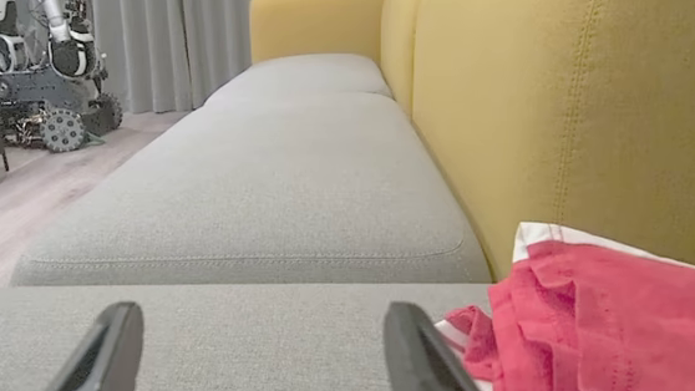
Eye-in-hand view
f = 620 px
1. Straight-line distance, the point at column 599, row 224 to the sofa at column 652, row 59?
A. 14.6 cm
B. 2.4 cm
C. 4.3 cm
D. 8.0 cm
A.
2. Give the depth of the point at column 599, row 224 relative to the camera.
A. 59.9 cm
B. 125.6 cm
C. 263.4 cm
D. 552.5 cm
A.
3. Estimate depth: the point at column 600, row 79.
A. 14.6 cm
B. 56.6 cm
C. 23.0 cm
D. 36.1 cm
B.
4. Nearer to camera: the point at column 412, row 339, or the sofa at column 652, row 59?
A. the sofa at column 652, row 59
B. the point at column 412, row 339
B.
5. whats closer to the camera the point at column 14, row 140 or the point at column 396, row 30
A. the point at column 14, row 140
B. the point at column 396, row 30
B.
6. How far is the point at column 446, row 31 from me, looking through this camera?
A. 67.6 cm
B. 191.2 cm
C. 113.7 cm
C.
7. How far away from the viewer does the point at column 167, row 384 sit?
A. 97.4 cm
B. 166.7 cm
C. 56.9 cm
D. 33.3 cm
D.
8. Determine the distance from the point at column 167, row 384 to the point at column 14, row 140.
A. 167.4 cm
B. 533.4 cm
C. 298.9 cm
C.
